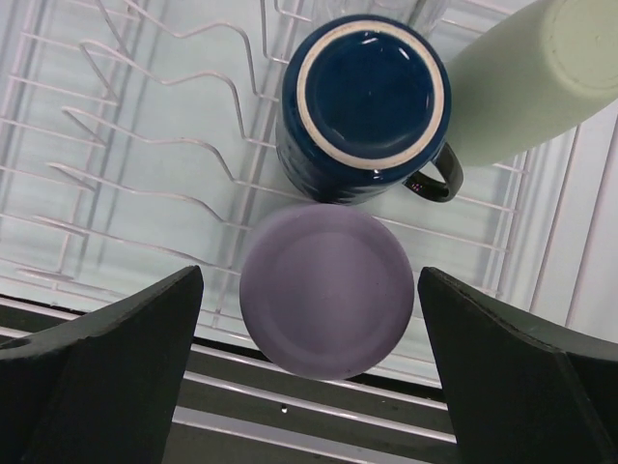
Input: Pick the one farther from the gripper's fingertips: the dish rack at (140,171) or the lavender cup at (326,280)?
Output: The dish rack.
Input: To place the dish rack at (140,171) at the dark blue handled mug at (365,105), which direction across the image would it travel, left or right?
Output: Right.
Input: Relative to where the dish rack at (140,171) is, is the dark blue handled mug at (365,105) closer to the lens or farther from it?
Output: Closer.
